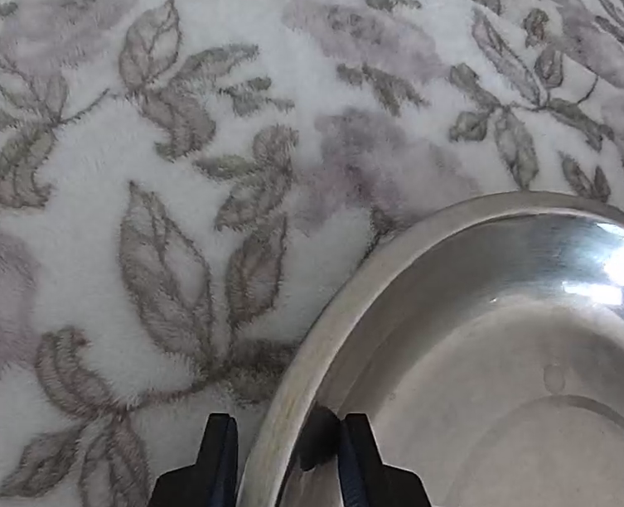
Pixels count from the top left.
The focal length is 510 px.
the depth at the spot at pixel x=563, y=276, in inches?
6.4
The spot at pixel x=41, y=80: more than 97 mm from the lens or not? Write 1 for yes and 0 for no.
1
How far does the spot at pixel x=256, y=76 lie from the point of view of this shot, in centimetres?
18.6
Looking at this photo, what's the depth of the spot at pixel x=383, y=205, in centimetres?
17.3
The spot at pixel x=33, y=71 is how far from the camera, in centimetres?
16.8
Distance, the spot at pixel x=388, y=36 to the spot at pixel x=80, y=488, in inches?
8.3
